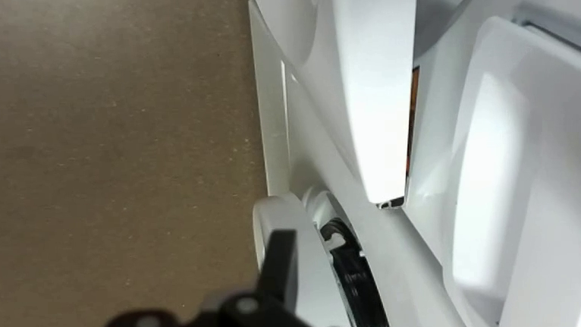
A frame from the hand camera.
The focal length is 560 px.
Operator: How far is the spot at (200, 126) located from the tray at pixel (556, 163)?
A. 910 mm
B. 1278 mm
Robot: A.
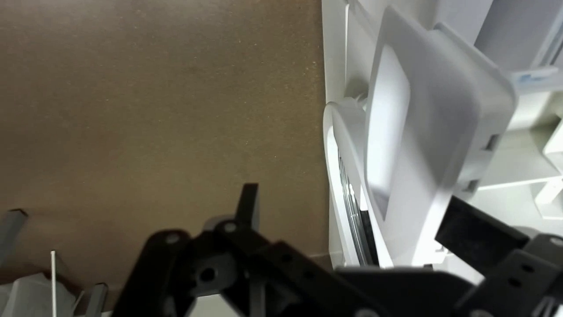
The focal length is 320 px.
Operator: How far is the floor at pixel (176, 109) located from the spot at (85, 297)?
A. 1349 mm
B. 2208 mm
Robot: A.
